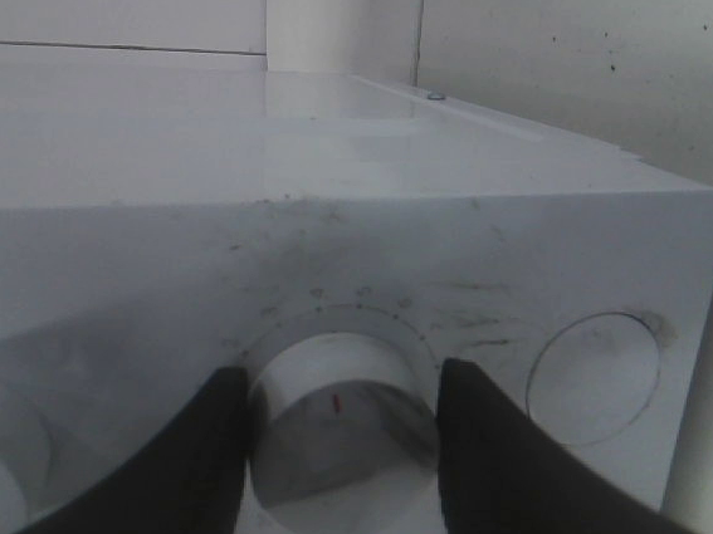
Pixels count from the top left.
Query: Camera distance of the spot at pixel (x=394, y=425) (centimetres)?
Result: About 11.6 centimetres.
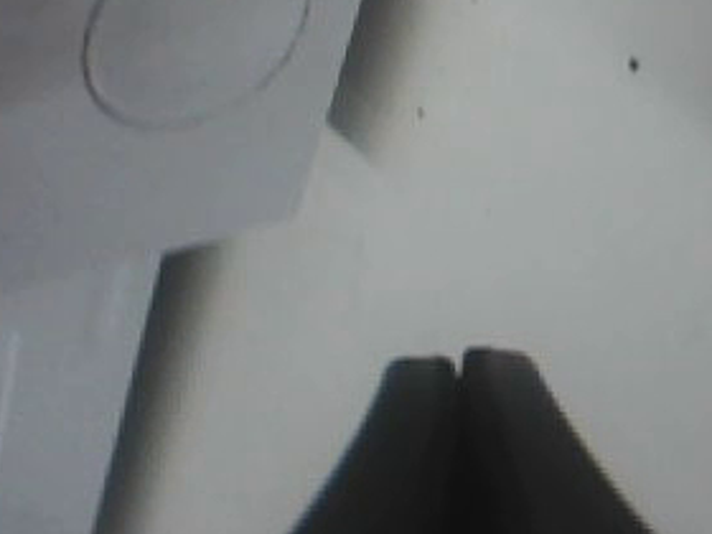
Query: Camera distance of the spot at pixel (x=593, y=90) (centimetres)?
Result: About 18.1 centimetres.
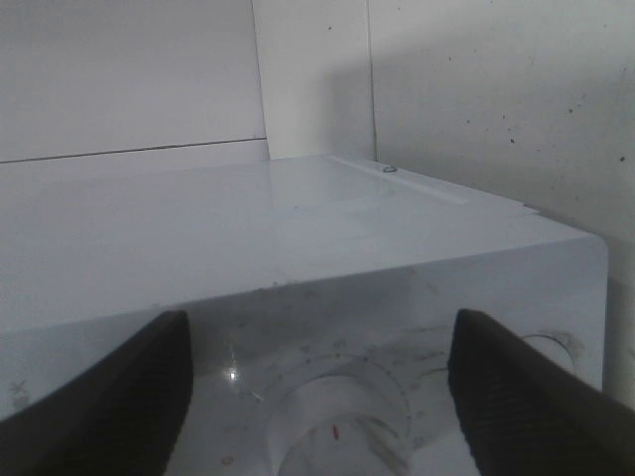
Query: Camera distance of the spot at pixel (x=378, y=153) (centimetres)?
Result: About 38.7 centimetres.
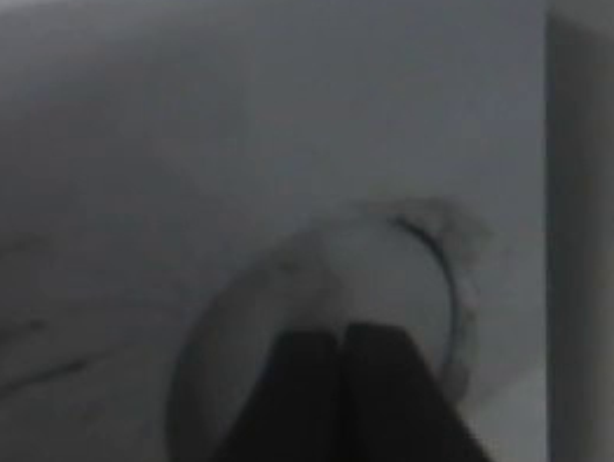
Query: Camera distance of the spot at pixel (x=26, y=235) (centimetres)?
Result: About 10.0 centimetres.
